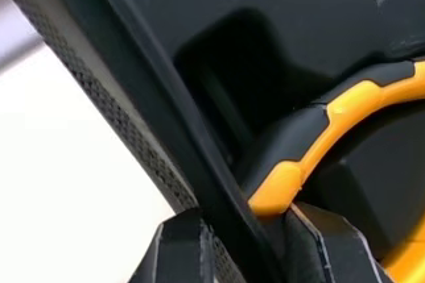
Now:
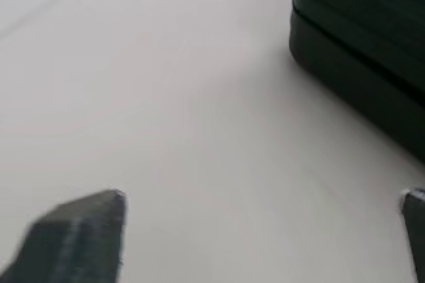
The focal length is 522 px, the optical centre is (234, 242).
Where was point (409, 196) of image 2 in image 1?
on the gripper
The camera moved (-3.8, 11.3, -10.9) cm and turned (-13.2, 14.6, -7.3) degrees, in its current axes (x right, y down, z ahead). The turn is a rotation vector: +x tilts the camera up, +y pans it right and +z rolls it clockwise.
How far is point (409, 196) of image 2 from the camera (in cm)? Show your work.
Match in image 1: it moves with the camera, so can't triangulate
Estimated depth ~ 9.7 cm
